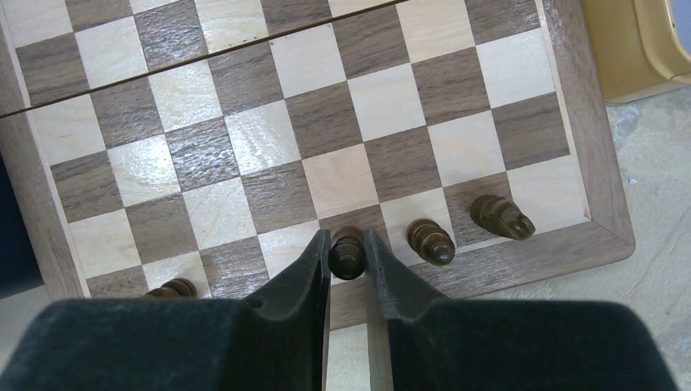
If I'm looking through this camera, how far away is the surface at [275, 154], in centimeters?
17 centimeters

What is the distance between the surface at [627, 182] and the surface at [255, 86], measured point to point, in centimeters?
20 centimeters

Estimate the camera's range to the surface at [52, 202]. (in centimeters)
17 centimeters

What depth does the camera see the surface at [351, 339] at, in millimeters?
199 millimeters

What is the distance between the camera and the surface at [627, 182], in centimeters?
19 centimeters

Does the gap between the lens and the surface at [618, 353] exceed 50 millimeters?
no

